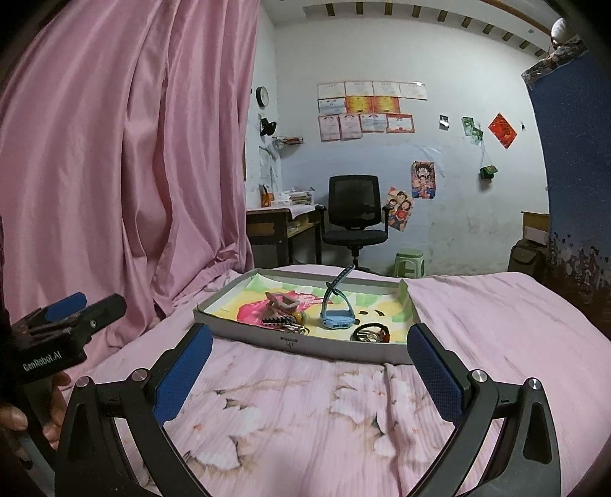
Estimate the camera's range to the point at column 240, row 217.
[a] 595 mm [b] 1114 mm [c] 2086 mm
b
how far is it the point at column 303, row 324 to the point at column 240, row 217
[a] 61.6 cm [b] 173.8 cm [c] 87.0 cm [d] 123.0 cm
c
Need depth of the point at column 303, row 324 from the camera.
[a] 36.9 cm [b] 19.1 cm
a
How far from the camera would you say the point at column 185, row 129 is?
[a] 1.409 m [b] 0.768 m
b
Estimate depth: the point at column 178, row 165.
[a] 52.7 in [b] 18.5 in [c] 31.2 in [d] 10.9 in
c
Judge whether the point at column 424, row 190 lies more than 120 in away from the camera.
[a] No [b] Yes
a
